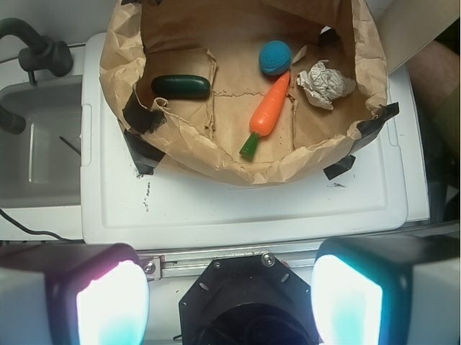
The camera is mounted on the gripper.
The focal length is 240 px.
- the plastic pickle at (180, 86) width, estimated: 27 mm.
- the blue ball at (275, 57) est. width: 36 mm.
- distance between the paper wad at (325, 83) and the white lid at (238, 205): 169 mm.
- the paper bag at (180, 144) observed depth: 175 mm.
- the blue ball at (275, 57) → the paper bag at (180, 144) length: 167 mm.
